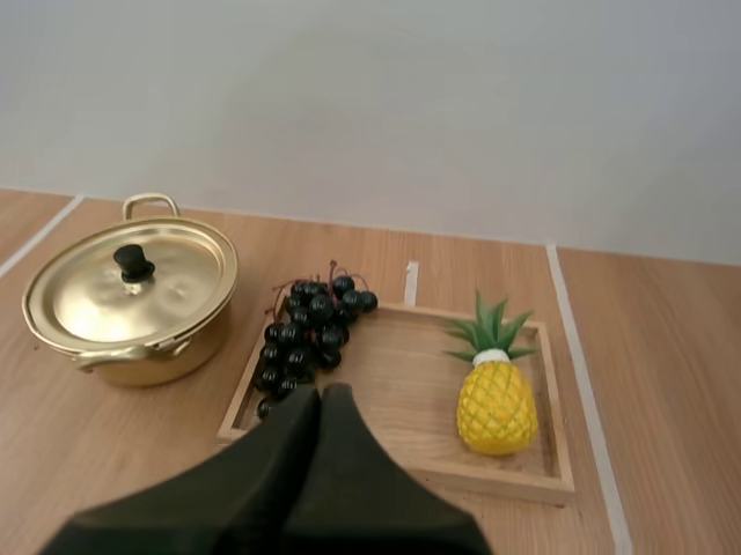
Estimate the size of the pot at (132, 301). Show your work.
True size ≈ 16.4 cm
Opposite edges: (77, 244), (215, 351)
Apparent size = √((215 - 77)² + (351 - 244)²) = 175 px
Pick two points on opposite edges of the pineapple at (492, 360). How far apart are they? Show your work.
True size ≈ 11.3 cm
Opposite edges: (490, 310), (498, 455)
Apparent size = √((498 - 490)² + (455 - 310)²) = 145 px
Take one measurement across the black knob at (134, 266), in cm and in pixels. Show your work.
True size ≈ 3.2 cm
Opposite edges: (124, 245), (142, 280)
Apparent size = √((142 - 124)² + (280 - 245)²) = 39 px
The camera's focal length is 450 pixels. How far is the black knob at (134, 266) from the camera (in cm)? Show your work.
Depth = focal length · true size / apparent size = 450 · 3.2 / 39 = 36.9 cm
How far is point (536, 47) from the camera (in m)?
0.400
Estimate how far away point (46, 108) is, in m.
0.510
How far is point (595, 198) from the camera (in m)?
0.496
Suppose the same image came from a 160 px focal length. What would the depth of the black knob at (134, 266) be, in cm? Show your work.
Depth = focal length · true size / apparent size = 160 · 3.2 / 39 = 13.1 cm
